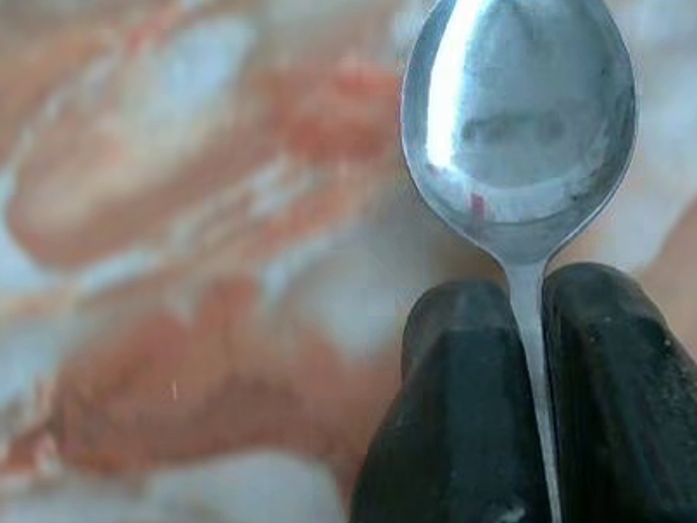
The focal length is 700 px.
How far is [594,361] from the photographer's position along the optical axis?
0.073m

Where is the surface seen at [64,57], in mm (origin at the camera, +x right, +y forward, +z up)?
(-88, 233, 63)

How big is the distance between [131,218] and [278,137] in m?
0.041

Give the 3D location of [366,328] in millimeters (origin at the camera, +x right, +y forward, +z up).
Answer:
(4, 136, -13)

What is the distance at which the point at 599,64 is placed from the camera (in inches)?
4.97

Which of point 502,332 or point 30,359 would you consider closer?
point 502,332

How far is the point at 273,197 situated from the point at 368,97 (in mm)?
41

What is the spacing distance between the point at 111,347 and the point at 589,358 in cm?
10.5

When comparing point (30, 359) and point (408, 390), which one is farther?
point (30, 359)

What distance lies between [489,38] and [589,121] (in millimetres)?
24

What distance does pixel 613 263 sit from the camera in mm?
131

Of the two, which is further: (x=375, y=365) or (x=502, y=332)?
(x=375, y=365)

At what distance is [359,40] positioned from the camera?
0.680 feet

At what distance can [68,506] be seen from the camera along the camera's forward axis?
0.410 ft

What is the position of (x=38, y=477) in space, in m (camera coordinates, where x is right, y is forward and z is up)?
(-0.056, 0.130, -0.039)

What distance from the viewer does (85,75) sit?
0.224 meters

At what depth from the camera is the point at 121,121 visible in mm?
203

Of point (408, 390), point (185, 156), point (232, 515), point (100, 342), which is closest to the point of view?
point (408, 390)

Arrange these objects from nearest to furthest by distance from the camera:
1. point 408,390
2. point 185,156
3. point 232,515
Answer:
point 408,390 → point 232,515 → point 185,156

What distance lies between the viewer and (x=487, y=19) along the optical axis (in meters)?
0.127

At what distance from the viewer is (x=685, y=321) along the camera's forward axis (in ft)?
0.396
